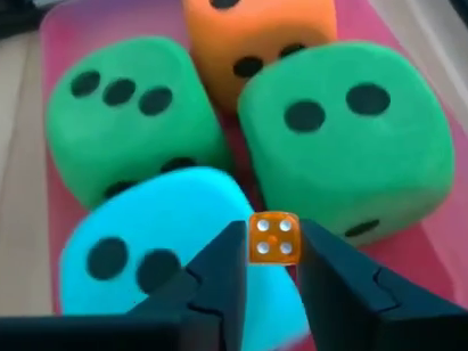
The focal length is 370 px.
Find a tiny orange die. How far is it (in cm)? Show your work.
Position in the image: (274, 238)
Edges: (275, 212), (275, 263)
Apparent span = 263 − 212 = 51 px
Actual span ≈ 1.4 cm
Depth = focal length × actual span / apparent span = 370 × 1.4 / 51 = 10.2 cm
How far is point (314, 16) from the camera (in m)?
0.189
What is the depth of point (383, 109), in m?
0.150
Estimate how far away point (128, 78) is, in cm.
18.2
